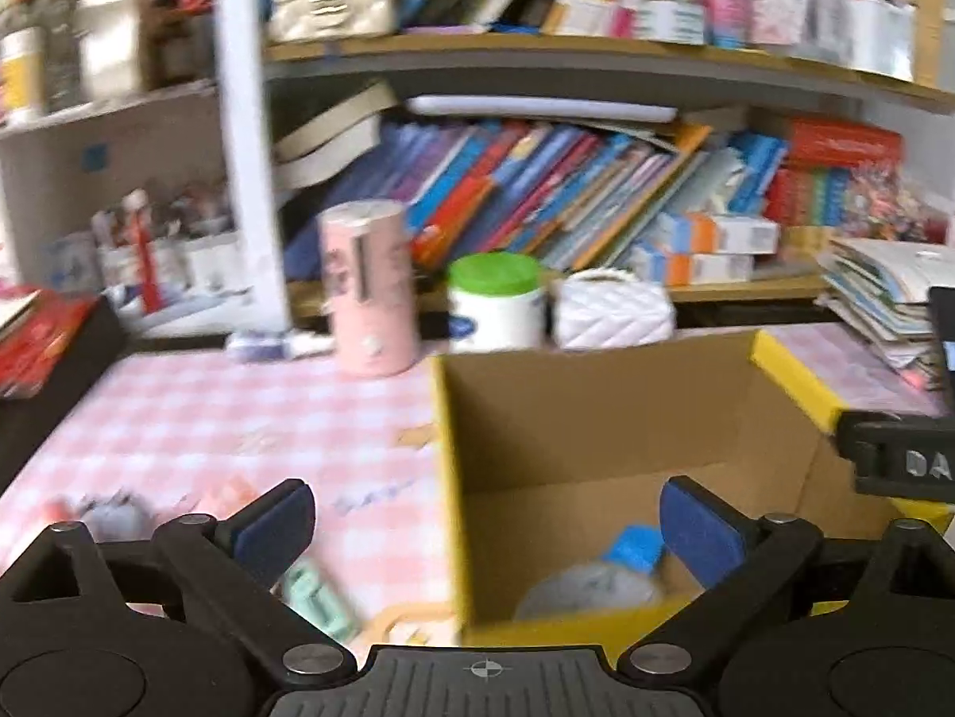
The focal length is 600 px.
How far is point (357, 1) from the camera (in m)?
0.513
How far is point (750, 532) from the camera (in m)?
0.100
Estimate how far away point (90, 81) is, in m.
0.450
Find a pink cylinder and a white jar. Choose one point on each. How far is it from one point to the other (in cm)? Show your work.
Pink cylinder: at (365, 247), depth ≈ 52.9 cm
White jar: at (493, 290), depth ≈ 55.5 cm
Gap in the image plane ≈ 12.2 cm
Depth gap = 55.5 - 52.9 = 2.6 cm
Straight-line distance = √(gap in the image plane² + depth gap²) = √(12.2² + 2.6²) = 12.5 cm
